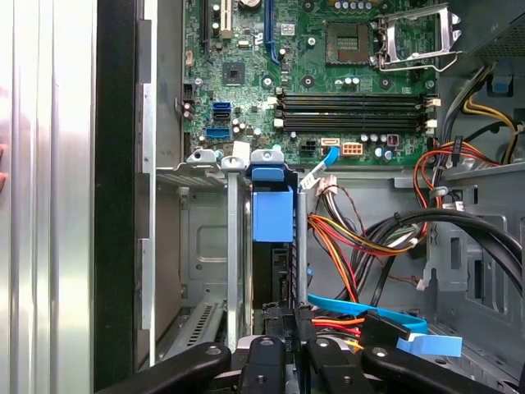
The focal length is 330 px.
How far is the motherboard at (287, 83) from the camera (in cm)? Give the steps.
Actual span ~ 24.4 cm
Edge pixels: (184, 83), (435, 83)
Apparent span = 435 - 184 = 251 px
Depth = focal length * actual span / apparent span = 330 * 24.4 / 251 = 32.1 cm
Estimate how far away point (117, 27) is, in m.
0.155
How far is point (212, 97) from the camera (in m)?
0.311
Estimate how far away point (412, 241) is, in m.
0.271
